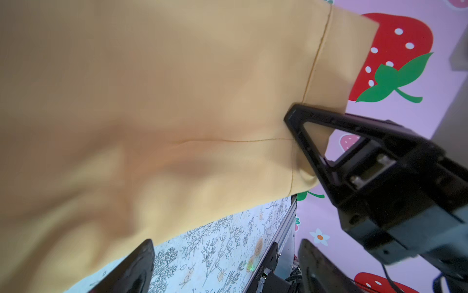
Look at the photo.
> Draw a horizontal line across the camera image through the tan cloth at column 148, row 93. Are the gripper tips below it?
yes
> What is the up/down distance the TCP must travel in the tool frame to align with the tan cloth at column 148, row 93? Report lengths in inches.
2.9 in up
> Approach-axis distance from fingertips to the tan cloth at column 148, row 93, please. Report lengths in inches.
1.5 in
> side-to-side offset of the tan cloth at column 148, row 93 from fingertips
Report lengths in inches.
1.8 in to the left
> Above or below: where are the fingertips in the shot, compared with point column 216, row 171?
below
